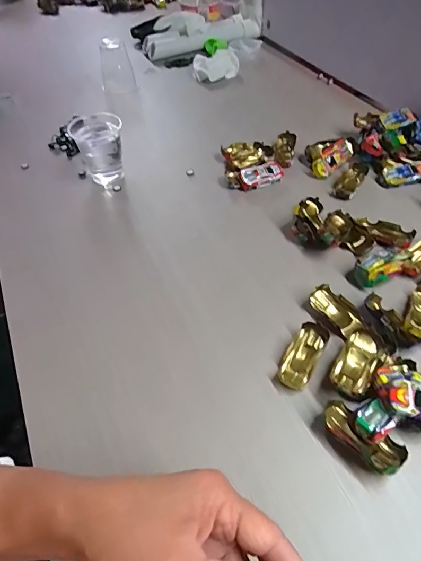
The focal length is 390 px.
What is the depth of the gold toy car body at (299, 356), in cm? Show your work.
Opposite edges: (317, 323), (286, 387)
Actual size ≈ 6.4 cm
Size in pixels = √((317 - 286)² + (387 - 323)²) = 71 px
Depth = focal length × actual size / size in pixels = 390 × 6.4 / 71 = 35.2 cm
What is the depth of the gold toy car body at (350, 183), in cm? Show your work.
Opposite edges: (362, 161), (337, 199)
Actual size ≈ 5.9 cm
Size in pixels = √((362 - 337)² + (199 - 161)²) = 45 px
Depth = focal length × actual size / size in pixels = 390 × 5.9 / 45 = 51.1 cm
